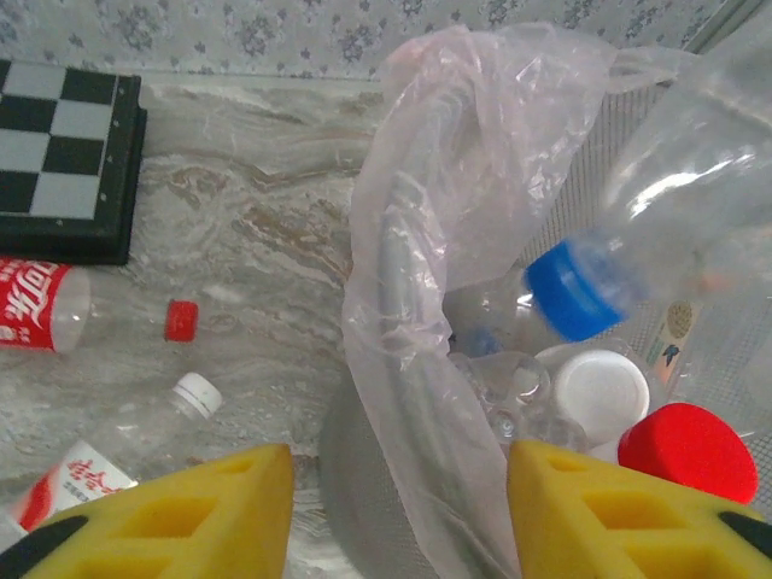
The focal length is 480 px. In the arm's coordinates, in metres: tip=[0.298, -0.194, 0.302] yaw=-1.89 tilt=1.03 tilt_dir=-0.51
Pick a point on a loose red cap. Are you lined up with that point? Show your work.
Loose red cap: at (182, 319)
Going straight down, the gripper lands at: (382, 478)
Offset right in the image ≈ -0.089 m
Offset up in the image ≈ 0.139 m
Image right, in the arm's axes = (cos(yaw), sin(yaw)) = (cos(-1.89), sin(-1.89)) = (-0.314, -0.949)
Image up, in the arm's axes = (-sin(yaw), cos(yaw)) = (0.949, -0.314)
Move = offset right × image right + offset up × image up = -0.089 × (-0.314, -0.949) + 0.139 × (0.949, -0.314) = (0.160, 0.041) m
Target = tip + move = (0.298, -0.194) + (0.160, 0.041) = (0.458, -0.153) m
Distance to move = √(0.160² + 0.041²) = 0.165 m
Lined up (within 0.02 m)? 0.165 ≥ 0.02, so no
